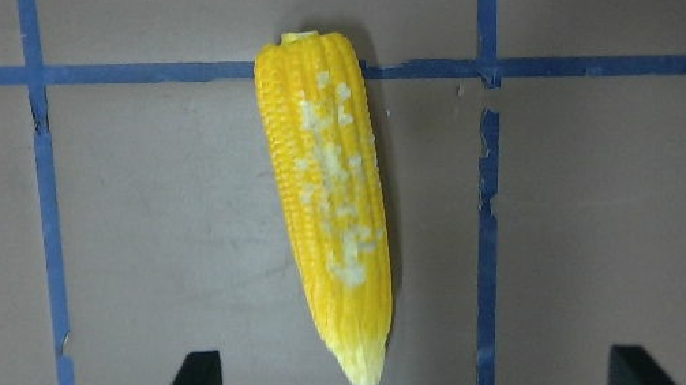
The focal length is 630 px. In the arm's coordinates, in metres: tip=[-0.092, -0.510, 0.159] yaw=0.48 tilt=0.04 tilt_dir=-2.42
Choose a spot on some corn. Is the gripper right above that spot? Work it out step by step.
Corn: at (307, 78)
Where the gripper would land: (400, 202)
Gap right in the image ≈ -0.041 m
Gap up in the image ≈ 0.069 m
Image right, in the arm's axes = (cos(yaw), sin(yaw)) = (cos(0.48), sin(0.48)) = (0.887, 0.462)
Image up, in the arm's axes = (-sin(yaw), cos(yaw)) = (-0.462, 0.887)
Move = gap right × image right + gap up × image up = -0.041 × (0.887, 0.462) + 0.069 × (-0.462, 0.887) = (-0.068, 0.042) m
Goal = tip + move = (-0.092, -0.510) + (-0.068, 0.042) = (-0.160, -0.468) m
Distance to move = √((-0.068)² + 0.042²) = 0.080 m
Lined up (within 0.02 m)? 0.080 ≥ 0.02, so no
